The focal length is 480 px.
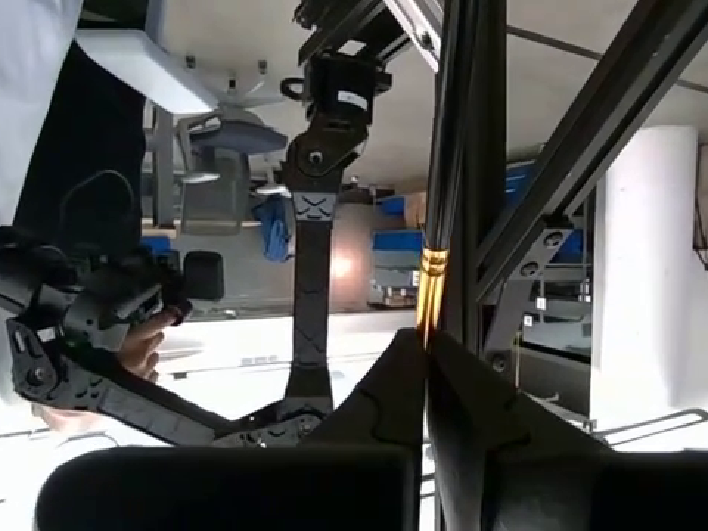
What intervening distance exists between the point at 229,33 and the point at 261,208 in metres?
3.17

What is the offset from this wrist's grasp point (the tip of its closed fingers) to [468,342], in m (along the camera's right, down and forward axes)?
(0.046, 0.023, 0.150)

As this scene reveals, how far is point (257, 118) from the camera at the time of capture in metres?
2.83

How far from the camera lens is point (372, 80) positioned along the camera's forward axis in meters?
0.50

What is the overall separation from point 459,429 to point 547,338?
16.082 feet

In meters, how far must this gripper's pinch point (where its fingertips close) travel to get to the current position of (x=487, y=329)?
0.15

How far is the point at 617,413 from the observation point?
11.978ft

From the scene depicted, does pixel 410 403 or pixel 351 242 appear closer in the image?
pixel 410 403

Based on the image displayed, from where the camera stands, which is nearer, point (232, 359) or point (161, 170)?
point (161, 170)

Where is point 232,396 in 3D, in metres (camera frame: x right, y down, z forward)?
(-1.259, 1.358, 5.034)

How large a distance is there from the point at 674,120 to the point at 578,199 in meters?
3.83

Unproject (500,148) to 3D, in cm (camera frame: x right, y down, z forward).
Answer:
(8.0, -6.4, 25.7)

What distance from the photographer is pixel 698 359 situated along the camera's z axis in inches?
152.38

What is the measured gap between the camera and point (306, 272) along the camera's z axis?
48.8 cm

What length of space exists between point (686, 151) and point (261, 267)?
4168 mm

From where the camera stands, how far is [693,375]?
12.830 feet

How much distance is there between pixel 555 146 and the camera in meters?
0.20

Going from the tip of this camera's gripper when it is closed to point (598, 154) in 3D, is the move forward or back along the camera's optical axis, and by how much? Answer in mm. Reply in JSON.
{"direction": "forward", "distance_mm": 82}

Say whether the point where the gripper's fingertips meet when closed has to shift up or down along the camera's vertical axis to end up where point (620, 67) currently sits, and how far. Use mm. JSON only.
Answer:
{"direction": "up", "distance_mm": 93}

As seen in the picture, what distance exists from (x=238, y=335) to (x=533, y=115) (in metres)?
3.60

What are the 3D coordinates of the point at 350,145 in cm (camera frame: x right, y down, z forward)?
(-0.3, -11.9, 47.6)

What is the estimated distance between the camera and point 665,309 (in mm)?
3628

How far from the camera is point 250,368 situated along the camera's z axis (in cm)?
517.0

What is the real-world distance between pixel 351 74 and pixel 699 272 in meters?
4.54

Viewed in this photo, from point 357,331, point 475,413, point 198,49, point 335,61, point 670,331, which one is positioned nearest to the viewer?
point 475,413

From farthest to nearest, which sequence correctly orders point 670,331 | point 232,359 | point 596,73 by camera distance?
point 232,359
point 670,331
point 596,73

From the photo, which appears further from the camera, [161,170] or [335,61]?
[161,170]
